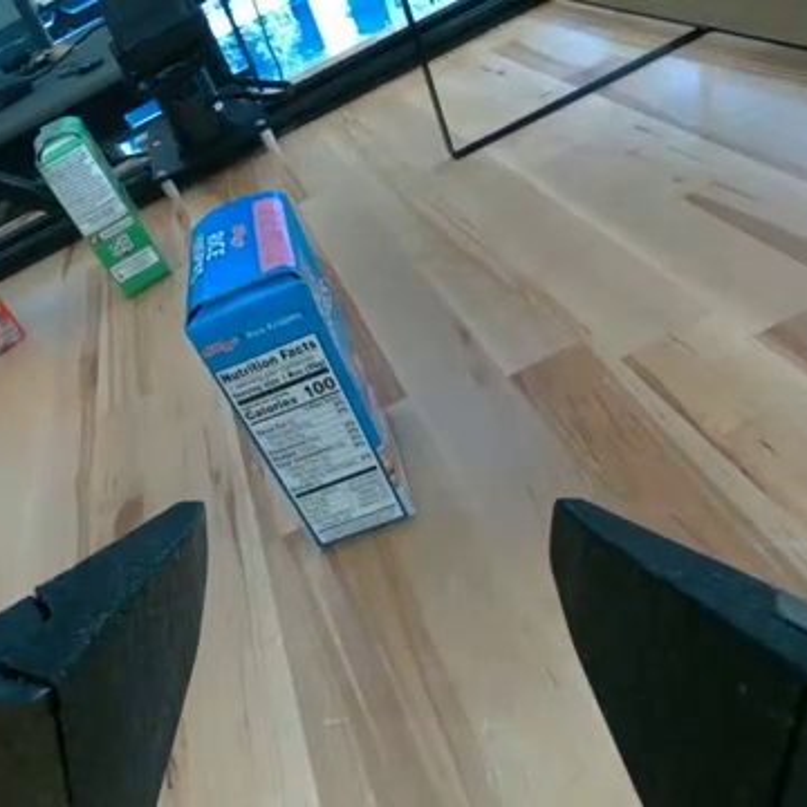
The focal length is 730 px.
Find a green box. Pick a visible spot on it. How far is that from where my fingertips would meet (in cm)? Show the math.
Where the fingertips would meet: at (388, 527), depth ~ 10.9 cm
Green box: at (72, 167), depth ~ 50.9 cm
Ahead = object depth - fingertip depth = 50.9 - 10.9 = 40.0 cm
Right of the fingertips ~ -18.3 cm
Down from the fingertips ~ -18.5 cm
Distance = sqrt(ahead**2 + right**2 + down**2) = sqrt(40.0**2 + (-18.3)**2 + (-18.5)**2) = 47.7 cm
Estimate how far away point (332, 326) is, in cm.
25.0
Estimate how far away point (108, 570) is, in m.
0.08
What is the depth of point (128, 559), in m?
0.08
